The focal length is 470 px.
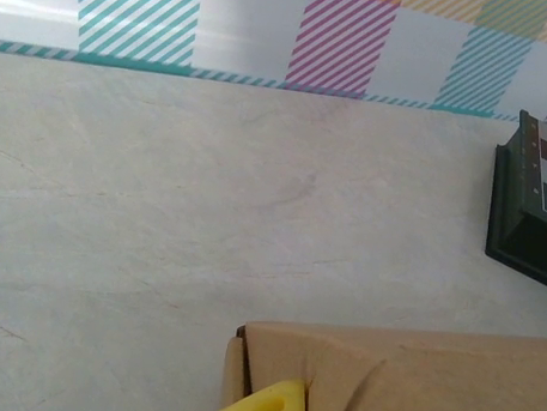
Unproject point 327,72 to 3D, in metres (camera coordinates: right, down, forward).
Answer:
(0.052, -0.126, 0.453)

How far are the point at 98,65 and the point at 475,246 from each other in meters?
0.326

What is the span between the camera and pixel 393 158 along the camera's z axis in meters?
0.378

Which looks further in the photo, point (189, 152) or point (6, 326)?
point (189, 152)

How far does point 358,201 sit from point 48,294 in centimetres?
19.6

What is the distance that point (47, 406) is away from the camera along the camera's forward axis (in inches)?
6.85

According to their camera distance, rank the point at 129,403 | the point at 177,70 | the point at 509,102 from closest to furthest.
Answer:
the point at 129,403 → the point at 177,70 → the point at 509,102

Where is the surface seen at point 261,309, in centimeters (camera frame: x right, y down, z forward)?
(-0.6, 5.2, 23.2)

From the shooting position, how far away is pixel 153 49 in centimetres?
40.0

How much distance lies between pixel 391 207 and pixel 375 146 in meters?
0.076

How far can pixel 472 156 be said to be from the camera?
1.383 feet

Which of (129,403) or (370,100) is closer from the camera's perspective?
(129,403)

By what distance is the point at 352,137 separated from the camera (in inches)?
15.18

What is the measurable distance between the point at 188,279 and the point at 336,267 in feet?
0.278

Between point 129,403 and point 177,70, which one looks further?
point 177,70

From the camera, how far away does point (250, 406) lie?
0.078m

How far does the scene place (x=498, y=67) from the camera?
1.638ft

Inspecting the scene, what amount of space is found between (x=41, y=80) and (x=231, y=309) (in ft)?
0.699

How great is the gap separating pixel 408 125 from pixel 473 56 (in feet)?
0.410

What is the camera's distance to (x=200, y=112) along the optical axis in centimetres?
35.2

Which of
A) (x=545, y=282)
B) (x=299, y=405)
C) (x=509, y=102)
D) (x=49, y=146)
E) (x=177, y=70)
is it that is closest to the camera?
(x=299, y=405)

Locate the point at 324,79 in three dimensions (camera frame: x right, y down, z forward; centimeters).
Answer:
(5.0, -12.0, 45.7)

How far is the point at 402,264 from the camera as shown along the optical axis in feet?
0.934
